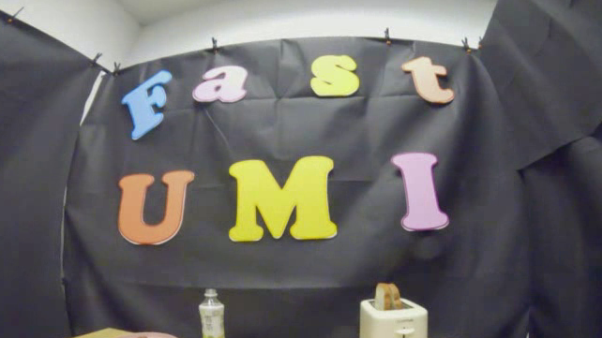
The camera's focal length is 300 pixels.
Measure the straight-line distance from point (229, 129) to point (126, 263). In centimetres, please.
Approximately 65.3 cm.
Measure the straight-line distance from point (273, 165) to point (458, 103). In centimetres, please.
Approximately 75.5 cm.
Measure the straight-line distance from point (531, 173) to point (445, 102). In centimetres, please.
Approximately 44.8 cm.
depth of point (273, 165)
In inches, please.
Approximately 39.3 in.
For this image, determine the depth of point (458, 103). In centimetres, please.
Approximately 104.7 cm.
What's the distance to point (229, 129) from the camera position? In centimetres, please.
Approximately 106.4 cm.
